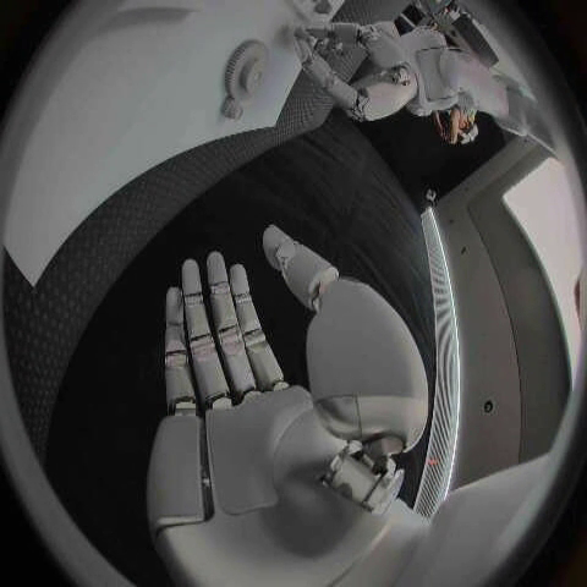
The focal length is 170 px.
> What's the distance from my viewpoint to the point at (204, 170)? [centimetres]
19.8 centimetres
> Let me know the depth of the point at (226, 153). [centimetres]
21.8 centimetres
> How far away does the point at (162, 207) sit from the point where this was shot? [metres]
0.164 metres
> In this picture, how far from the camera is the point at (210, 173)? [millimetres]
215 millimetres
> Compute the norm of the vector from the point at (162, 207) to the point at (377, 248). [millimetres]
1321 millimetres
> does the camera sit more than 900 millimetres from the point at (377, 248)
yes
